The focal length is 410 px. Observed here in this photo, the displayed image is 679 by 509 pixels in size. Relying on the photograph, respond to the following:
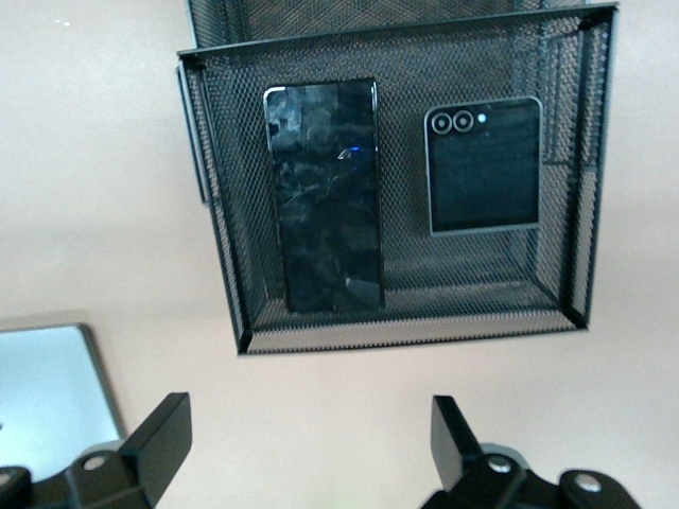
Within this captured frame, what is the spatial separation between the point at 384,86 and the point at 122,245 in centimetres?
33.0

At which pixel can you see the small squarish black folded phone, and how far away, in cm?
[484,165], 25.8 cm

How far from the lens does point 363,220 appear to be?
0.274 m

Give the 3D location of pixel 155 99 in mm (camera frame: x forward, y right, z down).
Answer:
(388, -178, -150)

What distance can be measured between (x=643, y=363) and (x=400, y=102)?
421 millimetres

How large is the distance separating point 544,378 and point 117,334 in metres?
0.490

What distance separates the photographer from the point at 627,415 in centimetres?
47.6

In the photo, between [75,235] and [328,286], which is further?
[75,235]

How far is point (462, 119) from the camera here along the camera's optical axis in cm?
25.2

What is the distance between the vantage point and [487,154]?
256 mm

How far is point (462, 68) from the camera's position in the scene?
248 millimetres

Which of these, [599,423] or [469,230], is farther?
[599,423]

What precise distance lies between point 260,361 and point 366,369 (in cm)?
12.2

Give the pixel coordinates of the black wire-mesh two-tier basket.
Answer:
(219, 223)

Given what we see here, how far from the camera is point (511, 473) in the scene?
0.101m

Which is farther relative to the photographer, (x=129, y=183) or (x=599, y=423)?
(x=599, y=423)

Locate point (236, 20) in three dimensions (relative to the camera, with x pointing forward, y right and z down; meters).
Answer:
(0.351, -0.092, -0.203)

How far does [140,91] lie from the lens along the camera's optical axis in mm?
387

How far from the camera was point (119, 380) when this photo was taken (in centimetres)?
48.4
